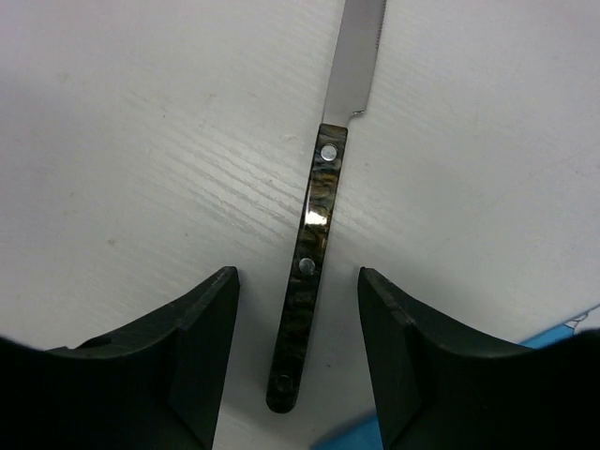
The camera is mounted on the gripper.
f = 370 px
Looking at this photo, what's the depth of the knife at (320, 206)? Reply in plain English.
In this image, the depth of the knife at (320, 206) is roughly 147 mm.
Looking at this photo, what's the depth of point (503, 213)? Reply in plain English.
In this image, the depth of point (503, 213) is roughly 152 mm.
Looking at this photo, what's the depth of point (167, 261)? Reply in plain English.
In this image, the depth of point (167, 261) is roughly 151 mm.
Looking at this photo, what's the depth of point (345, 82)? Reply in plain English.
In this image, the depth of point (345, 82) is roughly 155 mm.
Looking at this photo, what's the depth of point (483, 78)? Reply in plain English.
In this image, the depth of point (483, 78) is roughly 155 mm.
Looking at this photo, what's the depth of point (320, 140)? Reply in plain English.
In this image, the depth of point (320, 140) is roughly 149 mm.
